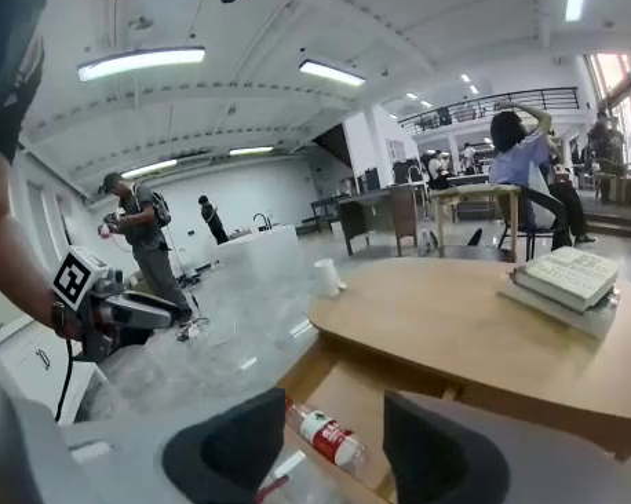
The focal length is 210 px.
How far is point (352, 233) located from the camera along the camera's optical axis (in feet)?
9.069

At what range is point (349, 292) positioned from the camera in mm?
610

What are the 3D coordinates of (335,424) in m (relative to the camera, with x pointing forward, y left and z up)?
(0.280, -0.031, -0.295)

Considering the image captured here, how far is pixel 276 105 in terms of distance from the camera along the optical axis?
12.402 feet

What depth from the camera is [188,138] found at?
3.867 m

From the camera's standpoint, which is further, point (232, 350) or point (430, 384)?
point (232, 350)

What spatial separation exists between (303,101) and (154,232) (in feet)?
11.249

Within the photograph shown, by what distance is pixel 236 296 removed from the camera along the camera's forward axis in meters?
2.368

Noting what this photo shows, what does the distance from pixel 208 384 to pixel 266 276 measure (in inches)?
67.32

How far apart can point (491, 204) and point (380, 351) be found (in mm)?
3938

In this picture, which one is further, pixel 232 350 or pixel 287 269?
pixel 287 269

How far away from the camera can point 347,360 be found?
467 millimetres

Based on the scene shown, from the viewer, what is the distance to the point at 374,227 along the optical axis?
2673mm

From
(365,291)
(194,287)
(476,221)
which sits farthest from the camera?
(194,287)

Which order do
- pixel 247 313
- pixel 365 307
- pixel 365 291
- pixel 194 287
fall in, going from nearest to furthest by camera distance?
1. pixel 365 307
2. pixel 365 291
3. pixel 247 313
4. pixel 194 287

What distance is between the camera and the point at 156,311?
0.808ft

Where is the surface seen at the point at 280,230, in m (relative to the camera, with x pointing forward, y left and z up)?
(2.735, 0.459, 0.283)

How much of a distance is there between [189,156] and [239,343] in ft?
15.857

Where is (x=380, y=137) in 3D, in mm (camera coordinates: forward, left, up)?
(4231, -1369, 2543)

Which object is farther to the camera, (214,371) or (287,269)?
(287,269)

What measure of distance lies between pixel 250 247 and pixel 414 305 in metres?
2.259

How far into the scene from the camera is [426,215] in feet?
13.518

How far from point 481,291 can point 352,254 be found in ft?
7.850
